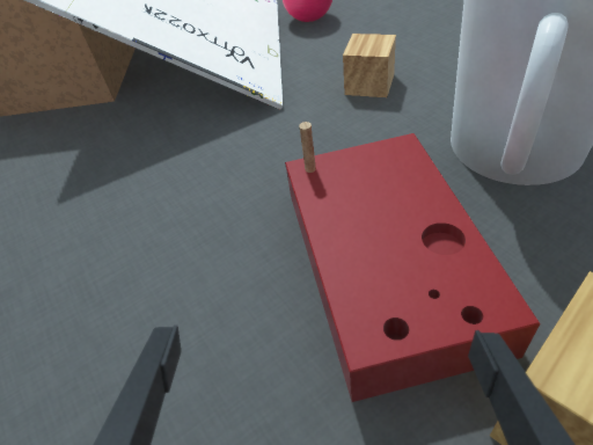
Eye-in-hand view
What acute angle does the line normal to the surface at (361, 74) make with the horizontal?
Around 0 deg.
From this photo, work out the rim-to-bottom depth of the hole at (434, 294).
Around 5 mm.
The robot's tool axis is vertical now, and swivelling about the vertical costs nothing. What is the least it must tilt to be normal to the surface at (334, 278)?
Around 0 deg.
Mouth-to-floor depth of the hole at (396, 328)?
Around 12 mm.
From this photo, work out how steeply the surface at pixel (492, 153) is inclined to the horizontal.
Around 87 deg.
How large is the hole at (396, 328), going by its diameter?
Around 9 mm.
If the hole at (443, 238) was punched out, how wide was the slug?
Around 17 mm.
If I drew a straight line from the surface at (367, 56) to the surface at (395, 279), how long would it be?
Around 167 mm.
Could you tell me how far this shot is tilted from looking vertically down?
Around 43 deg.
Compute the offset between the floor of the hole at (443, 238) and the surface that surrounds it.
Around 6 mm.
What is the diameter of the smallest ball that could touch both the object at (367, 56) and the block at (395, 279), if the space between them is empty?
Around 73 mm.
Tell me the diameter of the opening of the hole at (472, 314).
Around 7 mm.
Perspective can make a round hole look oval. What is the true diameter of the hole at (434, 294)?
Around 4 mm.
